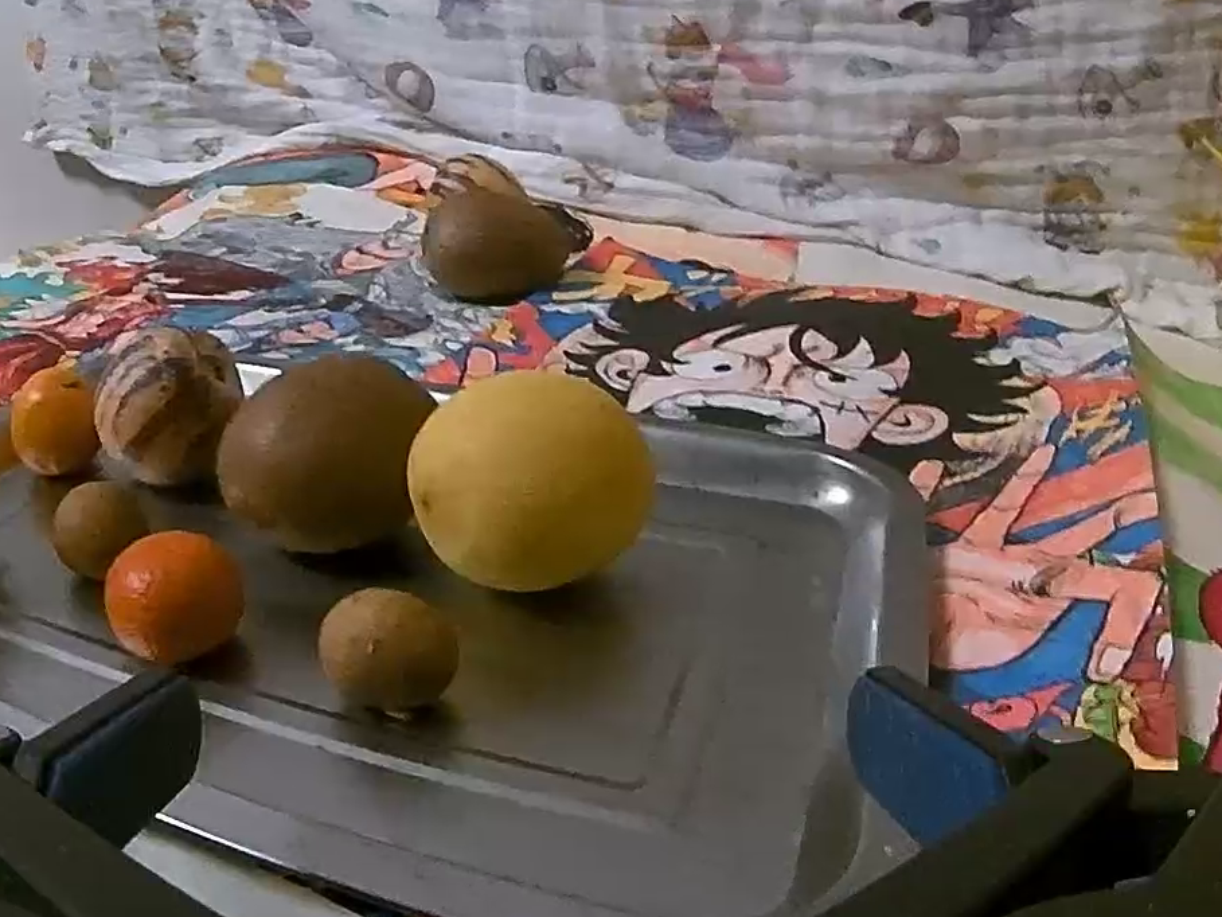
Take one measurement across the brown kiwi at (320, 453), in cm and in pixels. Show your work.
True size ~ 5.6 cm
Edges: (299, 556), (342, 355)
Size in the image = sqrt((342 - 299)**2 + (556 - 355)**2) = 206 px
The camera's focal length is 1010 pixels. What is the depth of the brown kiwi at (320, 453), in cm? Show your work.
Distance from the camera = focal length * true size / size in the image = 1010 * 5.6 / 206 = 27.5 cm
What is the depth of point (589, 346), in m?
0.41
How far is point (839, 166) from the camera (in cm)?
51.1
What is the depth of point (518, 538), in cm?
23.3
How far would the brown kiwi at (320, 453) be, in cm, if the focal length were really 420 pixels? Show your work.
Distance from the camera = focal length * true size / size in the image = 420 * 5.6 / 206 = 11.4 cm
